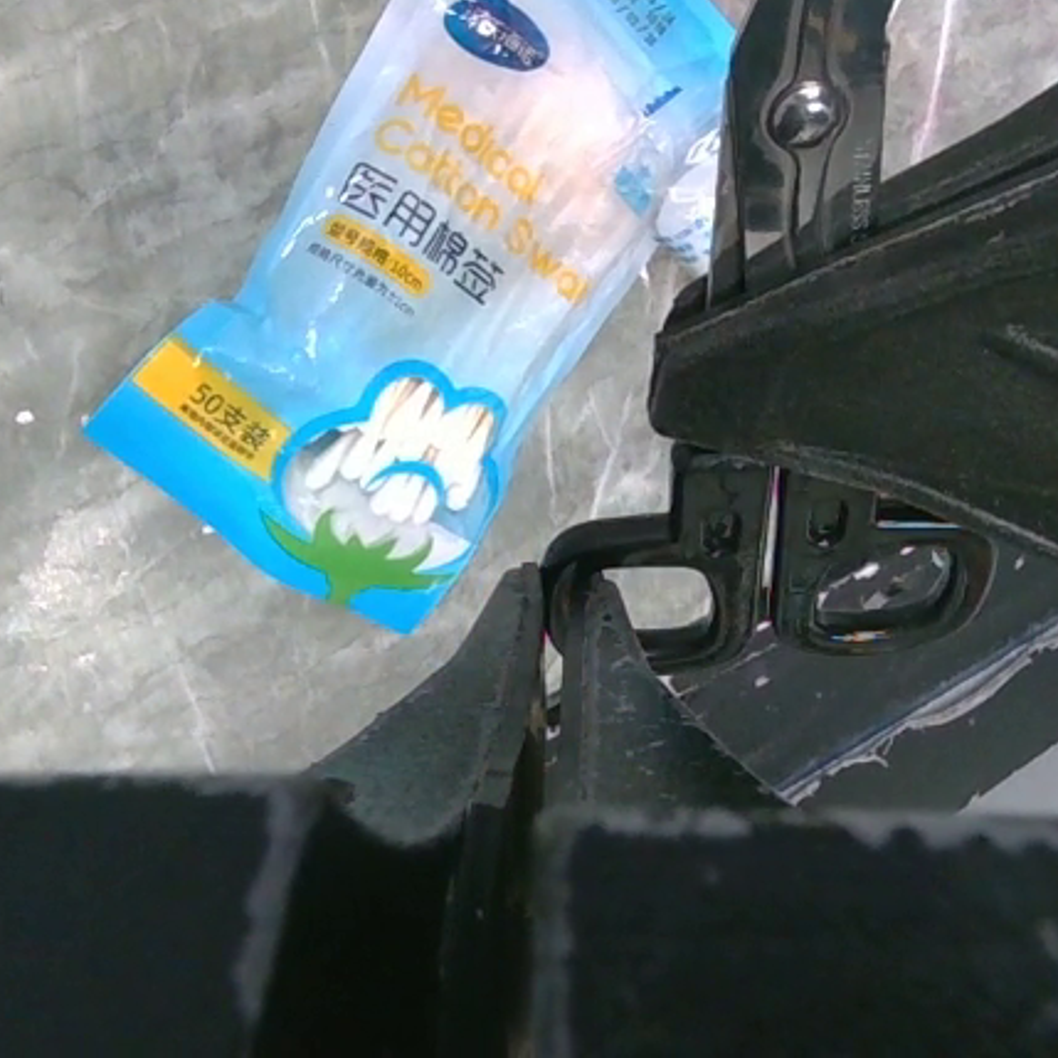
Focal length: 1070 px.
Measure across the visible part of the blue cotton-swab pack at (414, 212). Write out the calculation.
Physical size ≈ 8.3 cm
Edge pixels: (314, 144), (595, 336)
Size in pixels = sqrt((595 - 314)^2 + (336 - 144)^2) = 340 px
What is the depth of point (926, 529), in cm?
13.9
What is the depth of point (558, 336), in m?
0.264
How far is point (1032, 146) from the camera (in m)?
0.099
